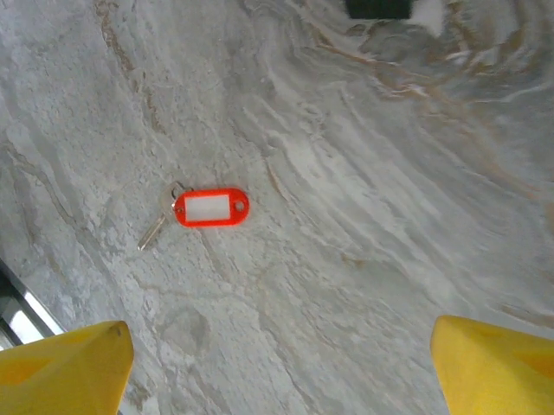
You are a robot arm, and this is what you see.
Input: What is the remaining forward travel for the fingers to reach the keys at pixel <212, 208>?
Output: Close to 11 centimeters.
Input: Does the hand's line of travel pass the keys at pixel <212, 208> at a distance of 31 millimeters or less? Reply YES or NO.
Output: NO
